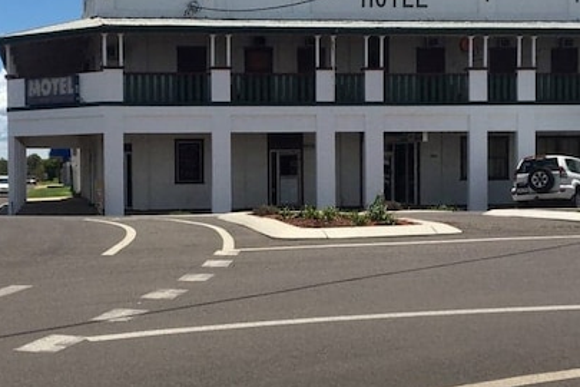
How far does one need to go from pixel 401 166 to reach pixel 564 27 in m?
7.10

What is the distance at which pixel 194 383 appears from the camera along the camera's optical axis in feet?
23.2

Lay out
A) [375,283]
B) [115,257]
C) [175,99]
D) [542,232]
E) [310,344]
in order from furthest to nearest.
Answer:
[175,99] → [542,232] → [115,257] → [375,283] → [310,344]

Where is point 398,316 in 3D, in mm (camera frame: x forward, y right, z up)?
(10051, 1164, -1317)

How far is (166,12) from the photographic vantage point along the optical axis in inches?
1210

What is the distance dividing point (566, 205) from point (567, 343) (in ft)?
68.5

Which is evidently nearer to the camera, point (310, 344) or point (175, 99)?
point (310, 344)

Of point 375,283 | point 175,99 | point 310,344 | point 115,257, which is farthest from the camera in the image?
point 175,99

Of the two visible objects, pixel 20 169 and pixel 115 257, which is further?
pixel 20 169

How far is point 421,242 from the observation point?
58.4ft

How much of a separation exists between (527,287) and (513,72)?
66.3 ft

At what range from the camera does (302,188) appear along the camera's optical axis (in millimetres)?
31807

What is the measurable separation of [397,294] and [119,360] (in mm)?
4679

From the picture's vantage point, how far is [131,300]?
36.6ft

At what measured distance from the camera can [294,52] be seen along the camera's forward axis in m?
31.3

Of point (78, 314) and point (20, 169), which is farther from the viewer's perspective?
point (20, 169)

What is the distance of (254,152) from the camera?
103 ft

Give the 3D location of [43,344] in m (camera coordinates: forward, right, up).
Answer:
(8.47, -2.32, -1.42)

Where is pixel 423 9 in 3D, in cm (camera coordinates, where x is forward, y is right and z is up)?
(3245, 471, 656)

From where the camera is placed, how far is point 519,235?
19.1 m

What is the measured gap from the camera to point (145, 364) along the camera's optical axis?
7.69 meters

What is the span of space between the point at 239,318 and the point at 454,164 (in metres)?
23.8

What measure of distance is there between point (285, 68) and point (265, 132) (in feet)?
9.54
